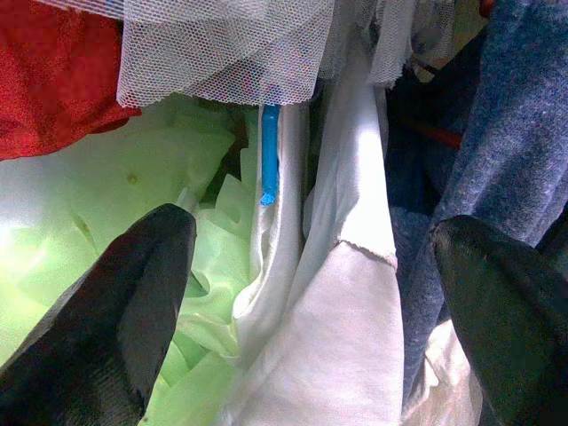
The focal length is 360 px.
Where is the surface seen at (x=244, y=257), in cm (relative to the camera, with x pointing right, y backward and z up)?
(-2.7, -24.3, -3.3)

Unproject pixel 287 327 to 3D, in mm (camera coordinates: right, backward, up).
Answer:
(1, -128, -42)

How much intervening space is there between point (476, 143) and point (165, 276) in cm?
11.2

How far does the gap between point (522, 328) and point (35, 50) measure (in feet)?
0.502

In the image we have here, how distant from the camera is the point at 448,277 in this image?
9.4 centimetres

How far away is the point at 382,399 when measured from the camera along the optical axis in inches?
4.67

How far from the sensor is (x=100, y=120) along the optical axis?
14.5 cm

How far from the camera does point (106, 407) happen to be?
0.058 meters

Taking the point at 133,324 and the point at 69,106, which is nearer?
the point at 133,324

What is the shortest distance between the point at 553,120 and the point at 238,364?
216 millimetres

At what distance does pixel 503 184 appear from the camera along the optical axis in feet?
0.408

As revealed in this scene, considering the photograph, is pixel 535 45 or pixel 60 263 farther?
pixel 60 263

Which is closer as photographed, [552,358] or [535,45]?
[552,358]

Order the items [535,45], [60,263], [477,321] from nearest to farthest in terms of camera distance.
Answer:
[477,321]
[535,45]
[60,263]

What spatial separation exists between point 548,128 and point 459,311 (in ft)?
0.231

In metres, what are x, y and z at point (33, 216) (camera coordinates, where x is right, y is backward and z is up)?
(-0.170, -0.243, -0.005)

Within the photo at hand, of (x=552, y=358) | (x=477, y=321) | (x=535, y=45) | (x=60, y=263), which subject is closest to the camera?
(x=552, y=358)

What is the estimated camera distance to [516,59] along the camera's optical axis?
0.390 feet

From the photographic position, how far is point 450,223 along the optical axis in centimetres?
9.5

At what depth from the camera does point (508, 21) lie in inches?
4.75

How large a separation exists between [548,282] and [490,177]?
0.227 feet

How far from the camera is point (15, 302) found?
0.248 meters

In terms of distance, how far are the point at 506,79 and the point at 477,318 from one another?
8.6 cm
